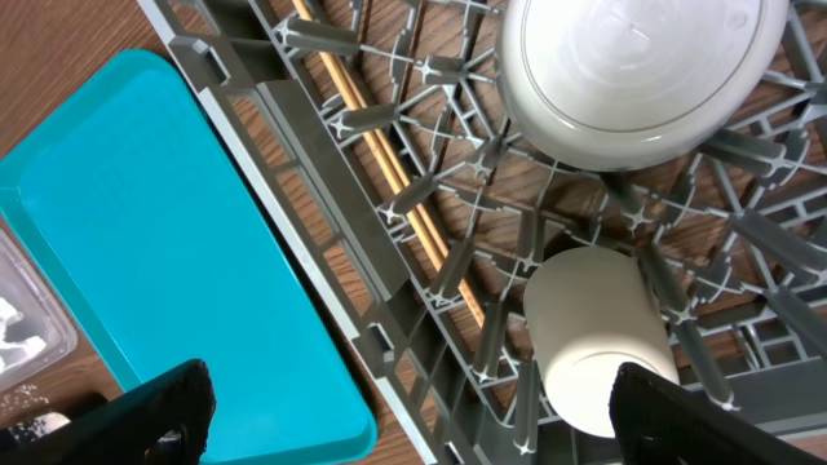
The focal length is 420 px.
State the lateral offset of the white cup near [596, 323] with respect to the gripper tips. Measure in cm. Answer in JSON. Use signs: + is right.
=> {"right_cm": 8.3}
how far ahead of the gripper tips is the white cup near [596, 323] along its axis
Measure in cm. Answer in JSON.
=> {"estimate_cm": 8.2}
